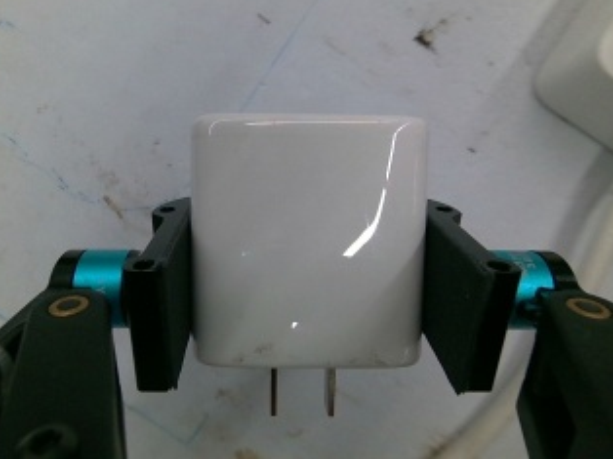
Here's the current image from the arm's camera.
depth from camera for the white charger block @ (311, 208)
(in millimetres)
The estimated depth of the white charger block @ (311, 208) from the camera is 87 mm.
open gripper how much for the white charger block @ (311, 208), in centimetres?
From the image, the width of the white charger block @ (311, 208) is estimated at 4.8 cm.
